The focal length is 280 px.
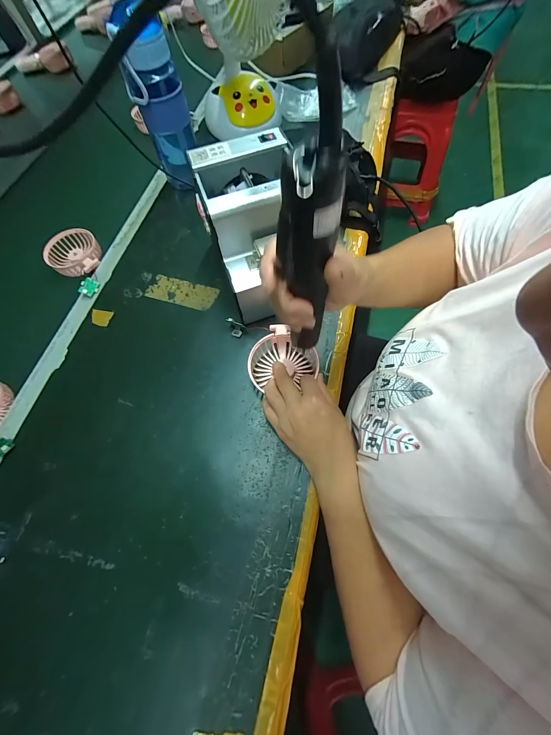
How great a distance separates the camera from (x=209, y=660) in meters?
0.274

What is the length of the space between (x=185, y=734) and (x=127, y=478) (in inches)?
9.39

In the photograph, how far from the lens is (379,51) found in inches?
26.84

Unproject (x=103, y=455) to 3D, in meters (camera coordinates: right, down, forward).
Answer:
(-0.218, 0.111, 0.356)

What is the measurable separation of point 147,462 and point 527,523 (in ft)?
1.176

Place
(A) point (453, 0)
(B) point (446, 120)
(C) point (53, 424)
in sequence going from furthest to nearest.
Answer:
(B) point (446, 120)
(A) point (453, 0)
(C) point (53, 424)

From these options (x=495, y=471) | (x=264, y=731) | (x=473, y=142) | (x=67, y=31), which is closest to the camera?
(x=495, y=471)

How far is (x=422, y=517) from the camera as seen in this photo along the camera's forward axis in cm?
21.3

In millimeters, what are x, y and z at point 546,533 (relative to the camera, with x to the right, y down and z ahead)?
(153, 93, 158)

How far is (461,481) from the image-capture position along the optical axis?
20.4 centimetres

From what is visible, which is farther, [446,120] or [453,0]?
[446,120]

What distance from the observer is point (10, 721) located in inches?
10.25

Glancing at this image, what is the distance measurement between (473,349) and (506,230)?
11.9cm

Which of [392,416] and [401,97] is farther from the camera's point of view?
[401,97]

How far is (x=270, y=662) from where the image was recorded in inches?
10.66

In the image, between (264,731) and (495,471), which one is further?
(264,731)

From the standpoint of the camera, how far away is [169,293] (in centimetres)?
44.1

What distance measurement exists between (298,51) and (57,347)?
0.803m

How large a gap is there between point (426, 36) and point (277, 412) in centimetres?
134.0

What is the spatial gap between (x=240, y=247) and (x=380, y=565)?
1.249 feet

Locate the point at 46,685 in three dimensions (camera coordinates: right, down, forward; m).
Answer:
(-0.220, 0.307, 0.270)

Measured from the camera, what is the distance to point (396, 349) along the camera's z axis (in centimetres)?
30.0

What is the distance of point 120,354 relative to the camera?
41.1 cm
